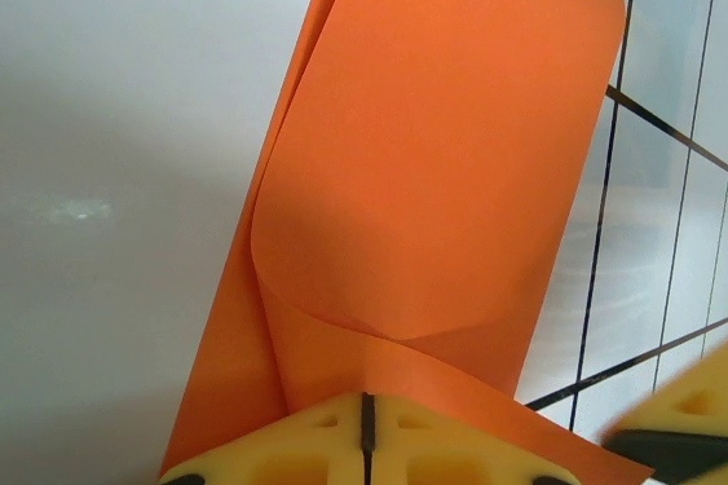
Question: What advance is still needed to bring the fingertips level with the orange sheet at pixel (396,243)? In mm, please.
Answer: Approximately 19 mm.

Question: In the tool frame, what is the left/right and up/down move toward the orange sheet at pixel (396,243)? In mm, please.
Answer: Right 5 mm / up 26 mm.

